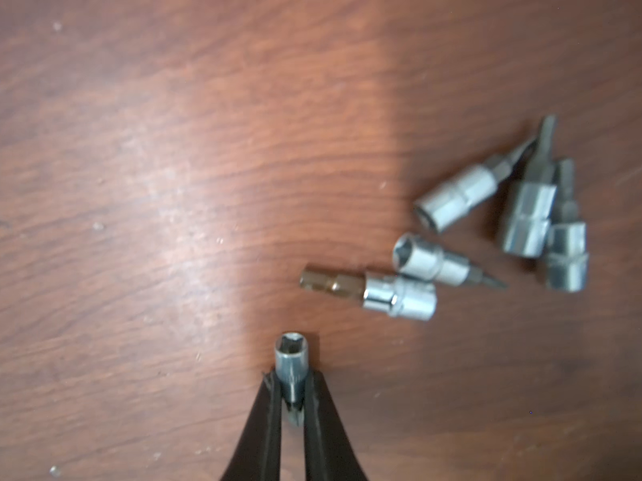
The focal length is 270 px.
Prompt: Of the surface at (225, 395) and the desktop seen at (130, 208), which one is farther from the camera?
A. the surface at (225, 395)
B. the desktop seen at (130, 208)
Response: A.

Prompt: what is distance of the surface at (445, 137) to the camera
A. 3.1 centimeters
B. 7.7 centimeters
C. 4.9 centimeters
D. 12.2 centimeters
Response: B.

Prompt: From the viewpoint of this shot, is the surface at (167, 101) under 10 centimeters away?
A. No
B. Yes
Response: B.

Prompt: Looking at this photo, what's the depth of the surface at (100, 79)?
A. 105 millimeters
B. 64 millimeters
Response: B.

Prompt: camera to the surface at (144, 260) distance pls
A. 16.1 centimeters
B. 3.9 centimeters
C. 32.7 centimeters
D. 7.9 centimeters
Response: D.

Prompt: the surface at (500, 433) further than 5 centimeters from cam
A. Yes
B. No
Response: A.

